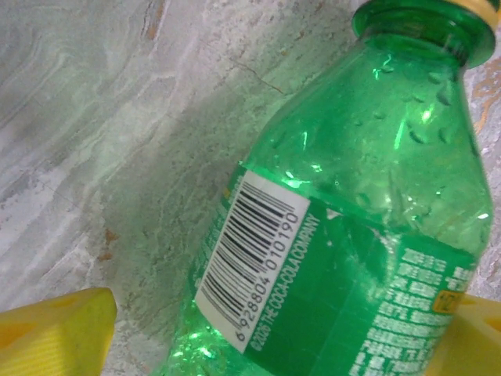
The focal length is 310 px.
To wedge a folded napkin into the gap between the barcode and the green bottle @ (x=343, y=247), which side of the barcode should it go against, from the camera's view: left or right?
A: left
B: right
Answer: B
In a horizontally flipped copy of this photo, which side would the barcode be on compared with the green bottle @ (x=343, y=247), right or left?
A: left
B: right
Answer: B
